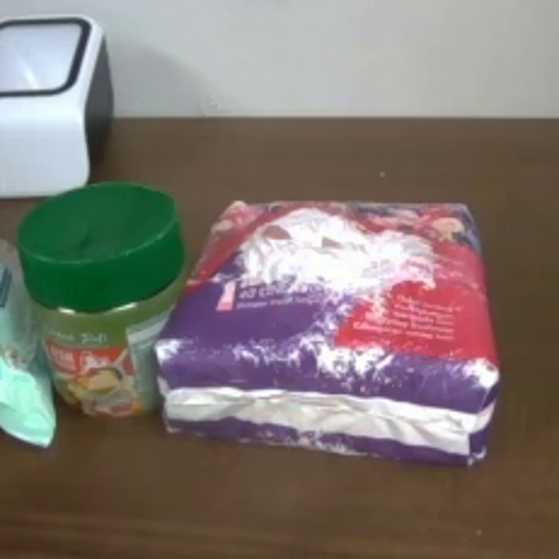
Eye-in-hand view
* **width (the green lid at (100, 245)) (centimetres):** 6.1
